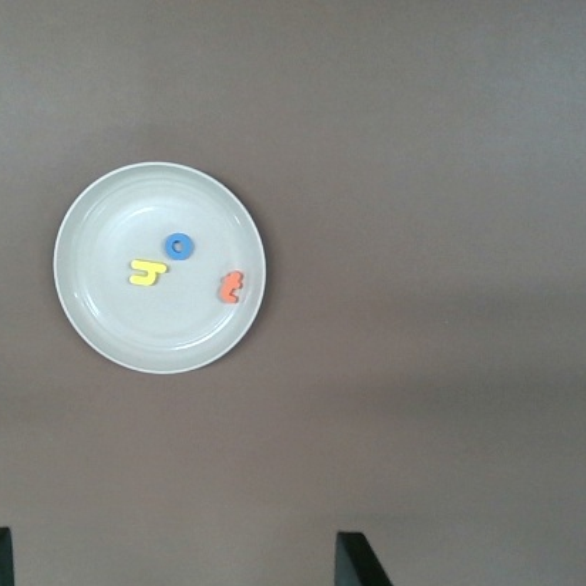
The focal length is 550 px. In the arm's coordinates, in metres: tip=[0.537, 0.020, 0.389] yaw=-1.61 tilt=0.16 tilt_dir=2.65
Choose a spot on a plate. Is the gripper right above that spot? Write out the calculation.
Plate: at (160, 259)
Where the gripper would land: (228, 301)
Error right in the image ≈ -0.066 m
Error up in the image ≈ 0.041 m
Image right, in the arm's axes = (cos(yaw), sin(yaw)) = (cos(-1.61), sin(-1.61)) = (-0.039, -0.999)
Image up, in the arm's axes = (-sin(yaw), cos(yaw)) = (0.999, -0.039)
Move = error right × image right + error up × image up = -0.066 × (-0.039, -0.999) + 0.041 × (0.999, -0.039) = (0.044, 0.064) m
Goal = tip + move = (0.537, 0.020) + (0.044, 0.064) = (0.581, 0.084) m
Length of the move = √(0.044² + 0.064²) = 0.078 m
Lined up (within 0.02 m)? 0.078 ≥ 0.02, so no
